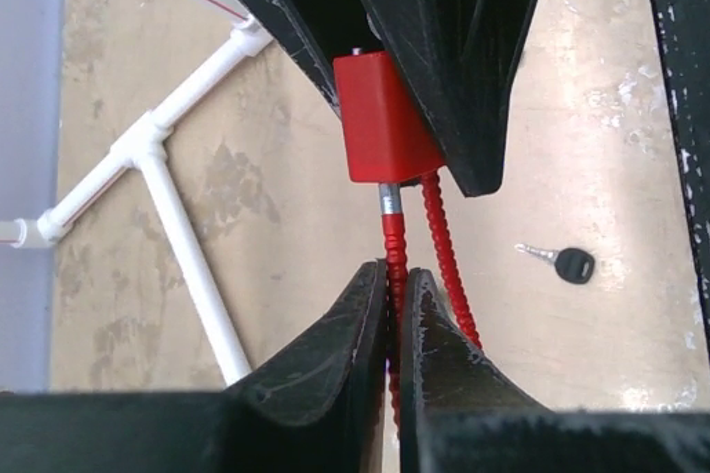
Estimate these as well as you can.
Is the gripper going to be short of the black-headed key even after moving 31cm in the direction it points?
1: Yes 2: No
2: No
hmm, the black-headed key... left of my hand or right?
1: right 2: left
1: right
